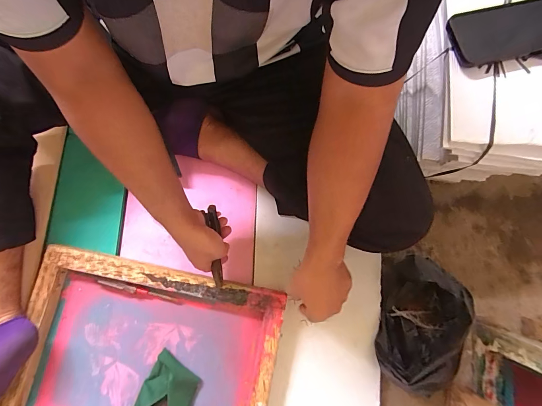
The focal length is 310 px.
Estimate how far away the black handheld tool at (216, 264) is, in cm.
55.3
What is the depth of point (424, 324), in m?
0.485
